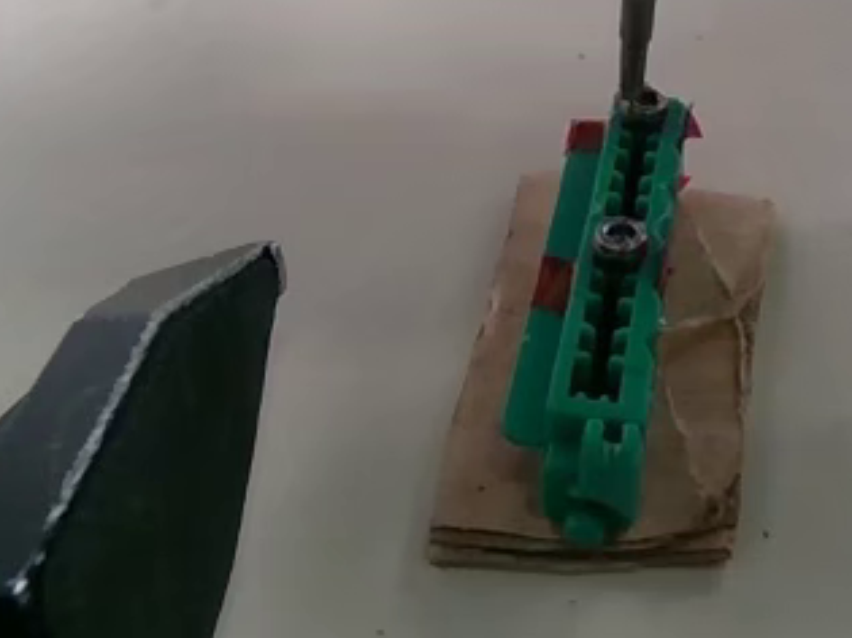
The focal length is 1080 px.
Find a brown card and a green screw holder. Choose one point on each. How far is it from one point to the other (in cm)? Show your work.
Brown card: at (485, 523), depth ~ 9.5 cm
Green screw holder: at (580, 390), depth ~ 9.4 cm
Difference in the image plane ~ 1.4 cm
Depth difference = 9.5 - 9.4 = 0.1 cm
Straight-line distance = sqrt(difference in the image plane**2 + depth difference**2) = sqrt(1.4**2 + 0.1**2) = 1.4 cm
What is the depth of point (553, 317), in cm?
10.2
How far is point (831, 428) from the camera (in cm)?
10.6
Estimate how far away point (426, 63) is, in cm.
15.3
